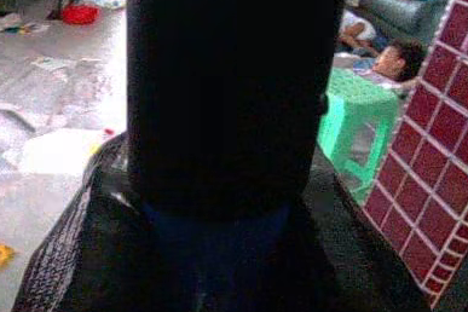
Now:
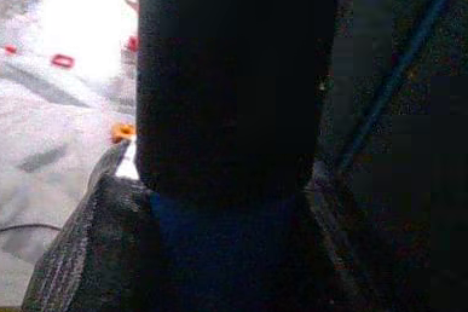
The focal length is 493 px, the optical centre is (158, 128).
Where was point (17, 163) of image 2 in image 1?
hidden
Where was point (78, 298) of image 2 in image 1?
on the gripper
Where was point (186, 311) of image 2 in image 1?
on the gripper
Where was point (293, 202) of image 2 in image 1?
on the gripper
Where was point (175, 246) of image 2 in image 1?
on the gripper
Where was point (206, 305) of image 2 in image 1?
on the gripper
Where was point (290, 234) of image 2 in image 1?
on the gripper
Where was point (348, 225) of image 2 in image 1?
on the gripper
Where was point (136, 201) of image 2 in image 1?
on the gripper
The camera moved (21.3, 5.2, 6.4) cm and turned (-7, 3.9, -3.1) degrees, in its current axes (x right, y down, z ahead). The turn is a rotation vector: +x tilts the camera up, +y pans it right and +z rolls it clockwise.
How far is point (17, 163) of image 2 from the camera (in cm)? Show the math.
Same point in image 1: hidden, so can't triangulate
Estimated depth ~ 124.0 cm
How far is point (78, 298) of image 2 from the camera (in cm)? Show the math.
Same point in image 1: it moves with the camera, so can't triangulate
Estimated depth ~ 5.6 cm
